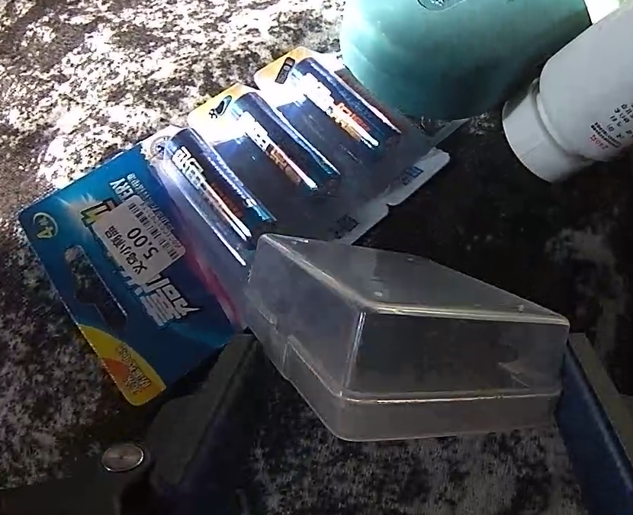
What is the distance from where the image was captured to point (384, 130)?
0.197 metres

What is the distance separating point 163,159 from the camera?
191 millimetres

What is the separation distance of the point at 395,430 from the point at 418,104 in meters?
0.120

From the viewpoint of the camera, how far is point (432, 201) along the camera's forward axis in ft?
0.611

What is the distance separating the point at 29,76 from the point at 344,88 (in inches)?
5.78

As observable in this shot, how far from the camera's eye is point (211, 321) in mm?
166

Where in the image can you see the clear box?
(406, 343)

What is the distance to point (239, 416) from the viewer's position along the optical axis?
0.326ft

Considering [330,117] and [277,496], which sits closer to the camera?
[277,496]

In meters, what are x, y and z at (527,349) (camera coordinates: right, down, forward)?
(0.039, 0.018, 0.098)

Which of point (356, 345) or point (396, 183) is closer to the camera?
point (356, 345)

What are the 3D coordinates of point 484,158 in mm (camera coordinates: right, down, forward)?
(61, -36, 194)

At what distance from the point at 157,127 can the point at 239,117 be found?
0.033 meters

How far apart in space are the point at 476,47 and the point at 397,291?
0.356ft

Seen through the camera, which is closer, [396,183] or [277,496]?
[277,496]

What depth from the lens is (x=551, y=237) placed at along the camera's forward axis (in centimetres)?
17.9

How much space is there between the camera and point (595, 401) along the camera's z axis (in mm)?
86

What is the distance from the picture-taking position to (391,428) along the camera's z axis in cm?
9.0
